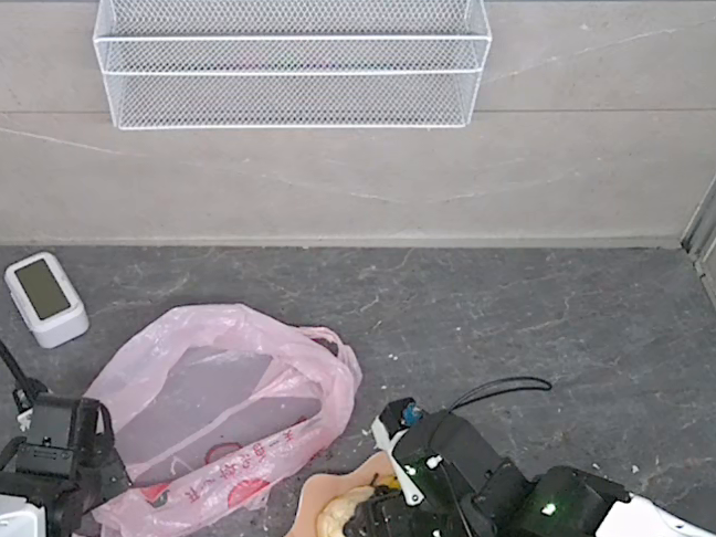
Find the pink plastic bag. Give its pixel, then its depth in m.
(211, 407), 1.045 m
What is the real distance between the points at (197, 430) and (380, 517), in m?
0.373
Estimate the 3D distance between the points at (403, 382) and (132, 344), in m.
0.367
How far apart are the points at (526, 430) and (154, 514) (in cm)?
48.0
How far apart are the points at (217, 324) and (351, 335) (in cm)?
23.5
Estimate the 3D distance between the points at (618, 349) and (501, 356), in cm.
16.7
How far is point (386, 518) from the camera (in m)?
0.710
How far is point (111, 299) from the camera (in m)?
1.163
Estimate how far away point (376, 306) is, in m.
1.157
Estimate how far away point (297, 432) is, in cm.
91.6
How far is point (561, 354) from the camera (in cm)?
110.7
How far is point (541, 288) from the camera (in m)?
1.184
